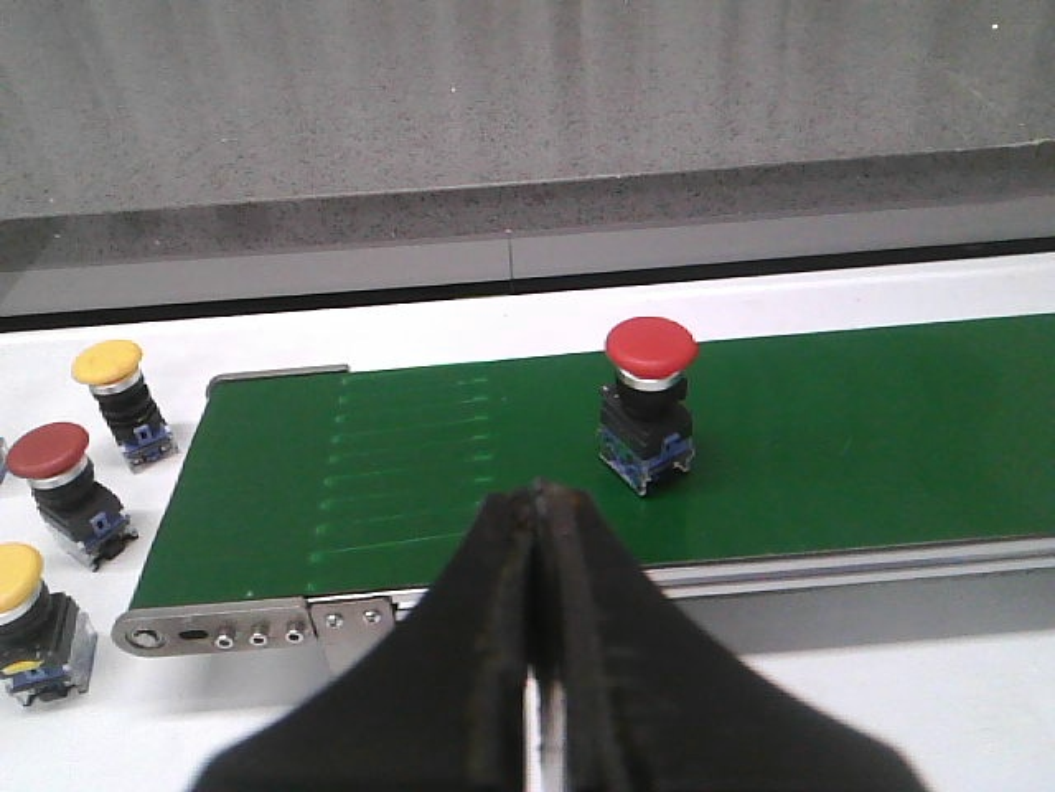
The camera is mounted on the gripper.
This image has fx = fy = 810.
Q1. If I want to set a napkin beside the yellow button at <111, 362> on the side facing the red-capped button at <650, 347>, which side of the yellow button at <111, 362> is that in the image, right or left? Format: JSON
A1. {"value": "right"}

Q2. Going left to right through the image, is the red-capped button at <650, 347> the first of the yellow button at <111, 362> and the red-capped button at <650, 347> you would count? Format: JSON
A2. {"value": "no"}

